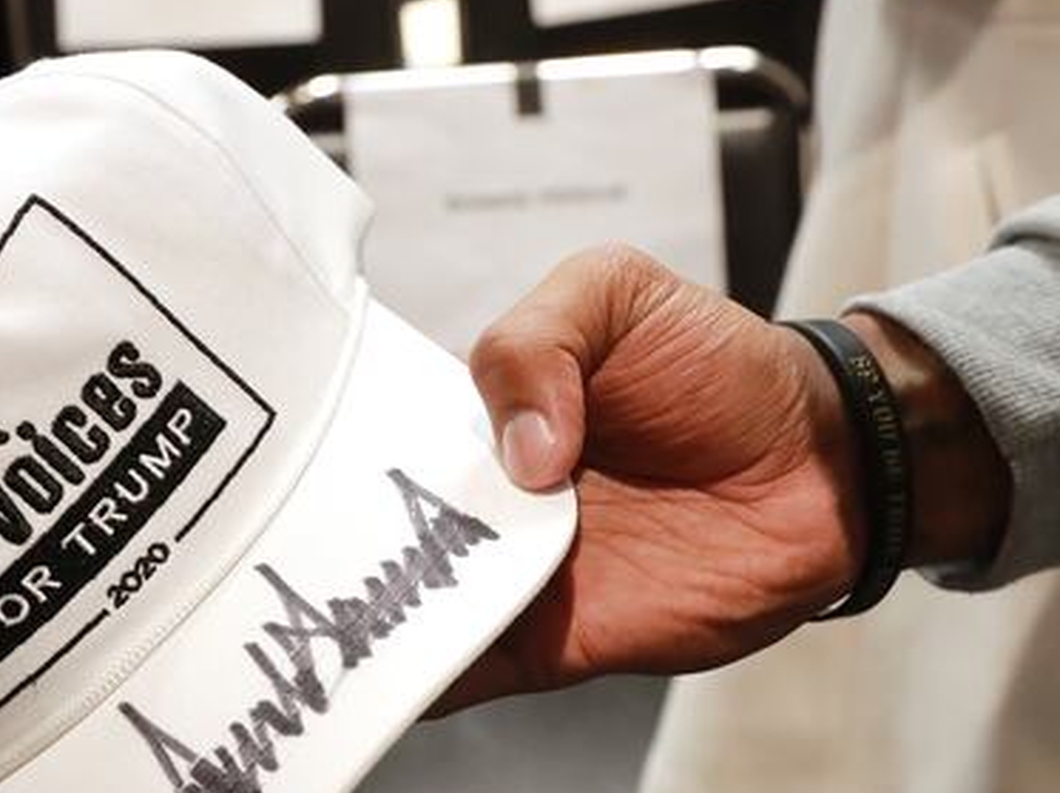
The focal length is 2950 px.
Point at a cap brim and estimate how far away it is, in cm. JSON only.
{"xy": [260, 697], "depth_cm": 66.9}
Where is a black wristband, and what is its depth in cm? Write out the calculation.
Position in the image: (873, 459)
Edges: (851, 331), (888, 592)
Span in pixels = √((888 - 851)² + (592 - 331)²) = 264 px
Real span ≈ 6.6 cm
Distance from the camera = focal length × real span / span in pixels = 2950 × 6.6 / 264 = 73.8 cm
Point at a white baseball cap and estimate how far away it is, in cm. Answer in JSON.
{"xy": [66, 521], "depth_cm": 66.6}
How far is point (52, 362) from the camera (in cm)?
65.7
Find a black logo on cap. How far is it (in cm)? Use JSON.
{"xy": [9, 481], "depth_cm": 65.9}
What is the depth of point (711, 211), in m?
1.08
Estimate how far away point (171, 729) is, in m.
0.67
